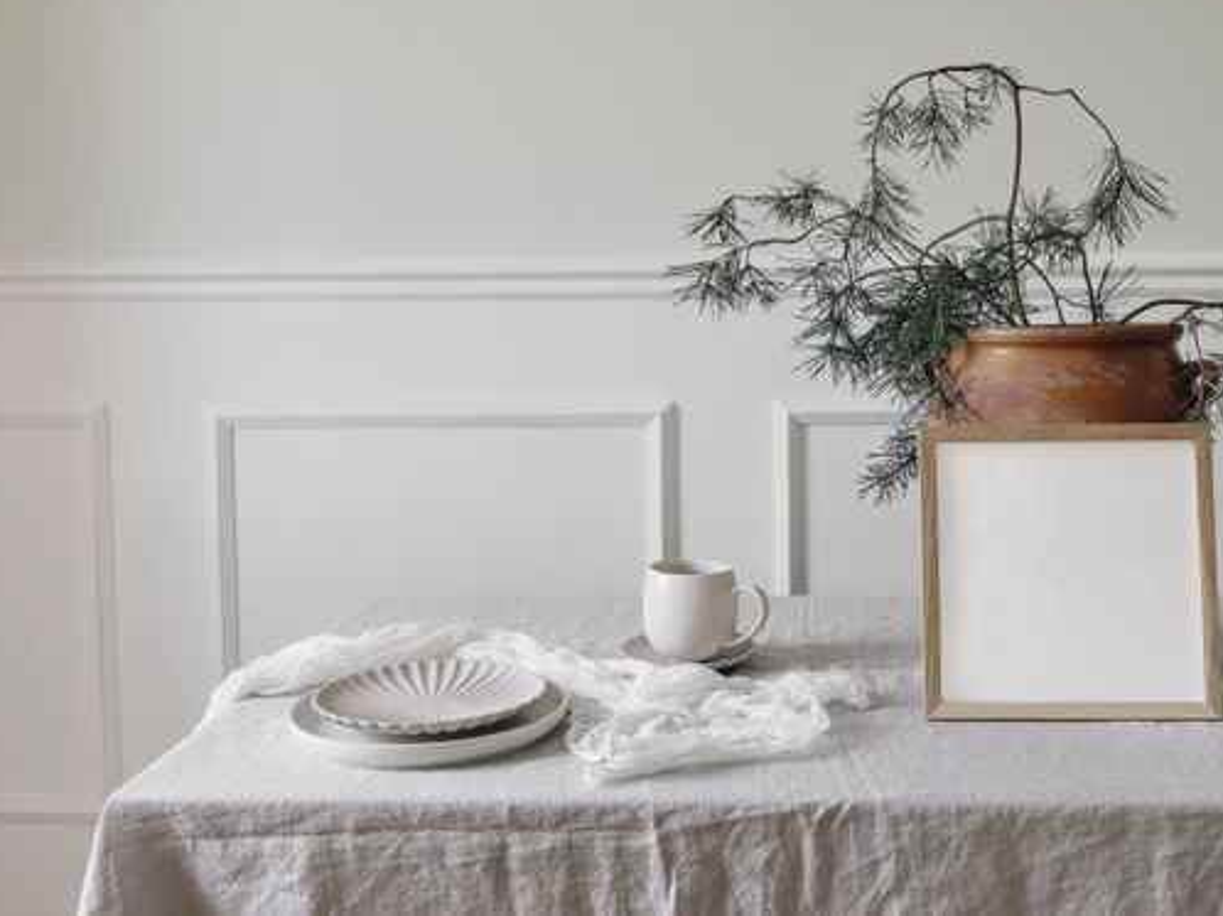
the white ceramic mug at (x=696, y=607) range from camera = 6 ft
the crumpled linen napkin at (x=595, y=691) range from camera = 6 ft
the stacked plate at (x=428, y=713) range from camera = 6 ft
